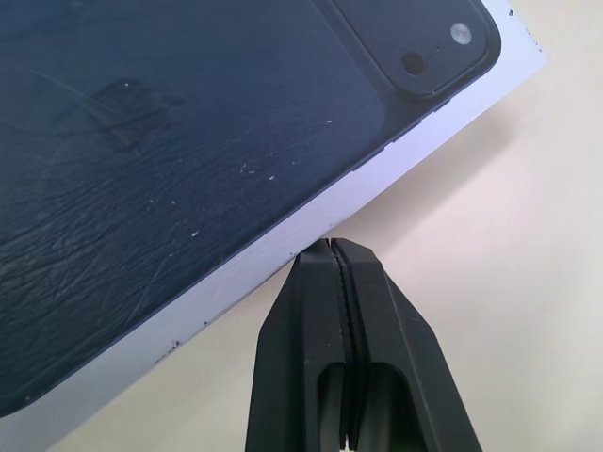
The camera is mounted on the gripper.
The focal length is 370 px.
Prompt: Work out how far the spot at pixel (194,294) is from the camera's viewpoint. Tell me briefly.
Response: Roughly 8.1cm from the viewpoint.

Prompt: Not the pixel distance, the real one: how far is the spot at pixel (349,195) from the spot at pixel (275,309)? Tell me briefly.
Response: approx 3.4cm

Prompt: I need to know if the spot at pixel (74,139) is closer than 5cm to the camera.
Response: No.

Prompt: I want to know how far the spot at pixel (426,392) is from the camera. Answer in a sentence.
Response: I'd estimate 5.7cm.

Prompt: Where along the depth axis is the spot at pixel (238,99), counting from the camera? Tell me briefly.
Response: About 9.3cm.

